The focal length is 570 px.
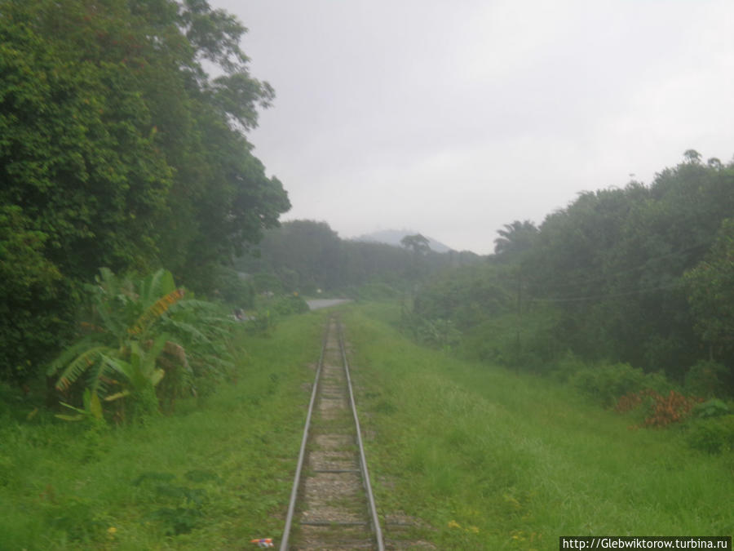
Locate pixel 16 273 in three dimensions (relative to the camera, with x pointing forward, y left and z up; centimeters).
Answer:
(862, 528, 4)

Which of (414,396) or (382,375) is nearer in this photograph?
(414,396)

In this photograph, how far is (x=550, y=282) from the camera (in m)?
25.6

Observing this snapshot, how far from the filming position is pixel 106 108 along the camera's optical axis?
11039mm

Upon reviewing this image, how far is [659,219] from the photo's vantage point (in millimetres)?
17922

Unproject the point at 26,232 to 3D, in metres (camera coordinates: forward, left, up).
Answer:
(9.14, 5.45, 0.69)

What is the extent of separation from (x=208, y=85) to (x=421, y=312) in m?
26.4

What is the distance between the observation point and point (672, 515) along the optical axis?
743cm

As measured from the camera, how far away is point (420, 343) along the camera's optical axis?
31766mm

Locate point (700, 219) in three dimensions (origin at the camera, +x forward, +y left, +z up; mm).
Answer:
(17016, -9945, 1676)

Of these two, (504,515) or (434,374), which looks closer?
(504,515)

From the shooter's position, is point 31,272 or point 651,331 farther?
point 651,331

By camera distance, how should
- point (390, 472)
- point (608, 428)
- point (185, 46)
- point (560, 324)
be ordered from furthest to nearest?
point (560, 324) > point (185, 46) > point (608, 428) > point (390, 472)

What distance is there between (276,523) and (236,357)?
1279cm

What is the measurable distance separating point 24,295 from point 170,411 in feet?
12.3

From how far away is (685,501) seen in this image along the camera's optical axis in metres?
8.01

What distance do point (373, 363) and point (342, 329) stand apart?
13299 millimetres

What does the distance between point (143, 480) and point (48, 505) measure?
1314 millimetres

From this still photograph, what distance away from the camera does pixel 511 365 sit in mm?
23516

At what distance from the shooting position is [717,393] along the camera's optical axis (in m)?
14.8

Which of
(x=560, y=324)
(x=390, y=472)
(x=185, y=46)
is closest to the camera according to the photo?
(x=390, y=472)

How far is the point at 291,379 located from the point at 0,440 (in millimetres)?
8447

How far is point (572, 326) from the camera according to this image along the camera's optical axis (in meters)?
23.4
